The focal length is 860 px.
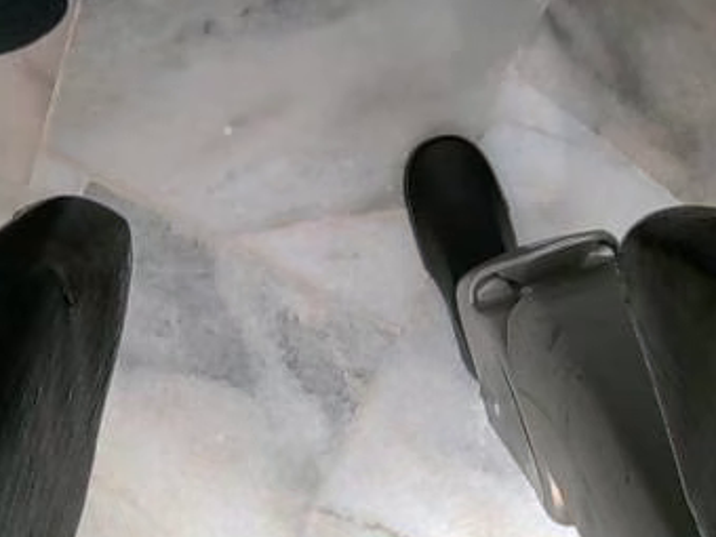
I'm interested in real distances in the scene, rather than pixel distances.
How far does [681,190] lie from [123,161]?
1.342 feet

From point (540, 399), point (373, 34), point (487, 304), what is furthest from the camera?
point (373, 34)

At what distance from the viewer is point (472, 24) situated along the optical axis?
1.970 feet

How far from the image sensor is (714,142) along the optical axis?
2.022ft

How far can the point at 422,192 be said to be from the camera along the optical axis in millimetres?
610

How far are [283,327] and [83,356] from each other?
566 millimetres

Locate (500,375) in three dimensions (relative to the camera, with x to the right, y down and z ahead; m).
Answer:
(0.060, 0.045, 0.369)

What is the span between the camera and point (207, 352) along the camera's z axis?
64.9 centimetres

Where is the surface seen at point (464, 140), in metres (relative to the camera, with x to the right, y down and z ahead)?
(0.077, -0.094, 0.616)

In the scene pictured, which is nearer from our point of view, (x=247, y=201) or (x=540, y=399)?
(x=540, y=399)

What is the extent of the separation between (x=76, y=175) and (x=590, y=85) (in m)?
0.382

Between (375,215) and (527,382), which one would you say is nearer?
(527,382)

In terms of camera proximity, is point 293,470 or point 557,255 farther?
point 293,470

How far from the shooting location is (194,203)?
626 millimetres

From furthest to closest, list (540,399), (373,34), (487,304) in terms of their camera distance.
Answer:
(373,34)
(487,304)
(540,399)

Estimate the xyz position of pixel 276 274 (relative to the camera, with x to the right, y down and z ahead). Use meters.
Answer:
(-0.061, 0.004, 0.638)

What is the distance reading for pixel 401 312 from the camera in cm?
64.4

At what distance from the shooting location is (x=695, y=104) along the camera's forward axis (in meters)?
0.611

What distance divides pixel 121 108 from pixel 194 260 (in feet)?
0.409

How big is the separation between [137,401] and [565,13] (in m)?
0.428

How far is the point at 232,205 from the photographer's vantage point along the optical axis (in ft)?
2.055

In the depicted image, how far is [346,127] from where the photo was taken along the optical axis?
2.020 ft

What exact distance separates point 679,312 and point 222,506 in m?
0.630
